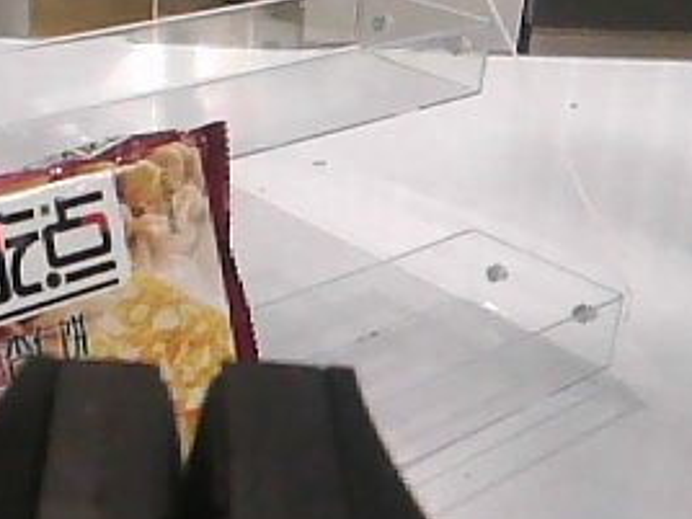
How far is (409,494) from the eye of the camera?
97 mm

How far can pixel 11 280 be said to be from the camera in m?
0.34

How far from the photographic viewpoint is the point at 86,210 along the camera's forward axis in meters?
0.36

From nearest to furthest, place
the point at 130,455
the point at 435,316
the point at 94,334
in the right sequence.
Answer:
the point at 130,455 < the point at 94,334 < the point at 435,316

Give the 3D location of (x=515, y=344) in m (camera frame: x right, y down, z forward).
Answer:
(0.070, 0.035, 0.550)

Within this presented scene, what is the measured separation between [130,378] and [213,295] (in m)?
0.29

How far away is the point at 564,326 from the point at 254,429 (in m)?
0.47

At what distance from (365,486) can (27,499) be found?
0.03 meters

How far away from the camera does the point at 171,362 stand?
0.39 m

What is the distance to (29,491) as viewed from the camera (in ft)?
0.30

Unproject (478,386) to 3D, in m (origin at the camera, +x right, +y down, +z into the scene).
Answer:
(0.052, 0.050, 0.518)

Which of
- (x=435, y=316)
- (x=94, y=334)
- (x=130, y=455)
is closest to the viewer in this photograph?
(x=130, y=455)

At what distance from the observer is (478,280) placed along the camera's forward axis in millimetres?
603

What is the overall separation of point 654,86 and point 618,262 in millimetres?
294

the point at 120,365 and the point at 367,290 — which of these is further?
the point at 367,290

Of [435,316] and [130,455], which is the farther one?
[435,316]

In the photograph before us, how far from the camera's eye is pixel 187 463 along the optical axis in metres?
0.11

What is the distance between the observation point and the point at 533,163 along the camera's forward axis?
29.49 inches

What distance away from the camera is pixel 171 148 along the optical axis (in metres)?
0.39

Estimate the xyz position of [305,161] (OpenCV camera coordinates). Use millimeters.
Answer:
(-23, -57, 731)

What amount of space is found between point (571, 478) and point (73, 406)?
0.38 metres

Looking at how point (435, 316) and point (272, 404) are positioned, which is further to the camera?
point (435, 316)
